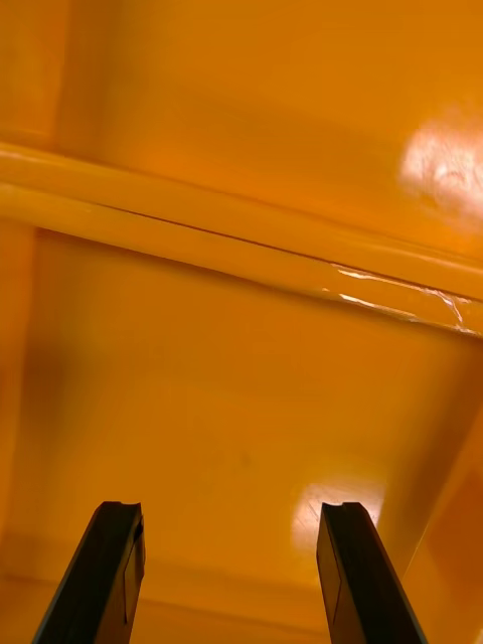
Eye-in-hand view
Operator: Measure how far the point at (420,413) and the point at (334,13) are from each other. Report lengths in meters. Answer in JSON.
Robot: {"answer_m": 0.243}
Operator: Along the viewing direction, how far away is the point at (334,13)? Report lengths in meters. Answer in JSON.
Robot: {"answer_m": 0.206}
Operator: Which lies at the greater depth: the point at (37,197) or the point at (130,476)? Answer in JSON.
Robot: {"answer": "point at (130,476)"}
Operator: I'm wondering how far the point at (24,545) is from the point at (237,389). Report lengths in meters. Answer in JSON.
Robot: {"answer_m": 0.199}
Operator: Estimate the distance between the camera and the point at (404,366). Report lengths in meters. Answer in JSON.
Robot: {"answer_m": 0.258}
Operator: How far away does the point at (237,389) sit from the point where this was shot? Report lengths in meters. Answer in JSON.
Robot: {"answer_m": 0.260}
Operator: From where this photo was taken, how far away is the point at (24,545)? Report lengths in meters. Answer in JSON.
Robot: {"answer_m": 0.288}
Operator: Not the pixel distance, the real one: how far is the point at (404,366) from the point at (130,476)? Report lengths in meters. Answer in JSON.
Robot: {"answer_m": 0.199}
